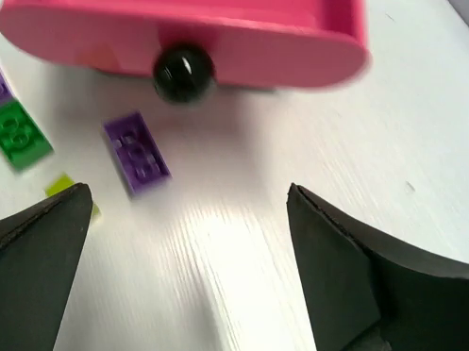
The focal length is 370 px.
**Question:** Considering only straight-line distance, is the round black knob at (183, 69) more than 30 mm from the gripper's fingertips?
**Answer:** Yes

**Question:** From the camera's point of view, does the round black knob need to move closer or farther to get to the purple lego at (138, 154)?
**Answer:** farther

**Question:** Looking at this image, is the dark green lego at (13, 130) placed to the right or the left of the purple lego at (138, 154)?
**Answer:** left

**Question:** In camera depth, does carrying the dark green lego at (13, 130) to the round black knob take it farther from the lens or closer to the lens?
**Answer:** closer

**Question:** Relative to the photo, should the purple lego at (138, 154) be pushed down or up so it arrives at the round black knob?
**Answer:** up

